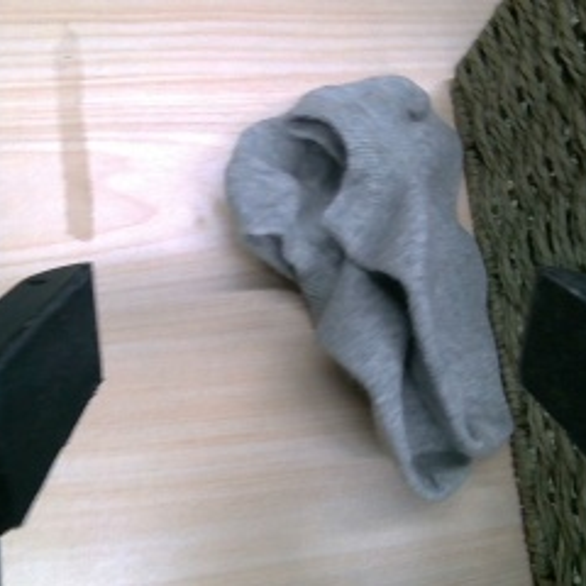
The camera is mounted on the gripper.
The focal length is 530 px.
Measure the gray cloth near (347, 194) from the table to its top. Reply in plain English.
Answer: It stands 3.5cm high.
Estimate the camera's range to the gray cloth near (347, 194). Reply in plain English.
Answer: Maybe 18.4cm.
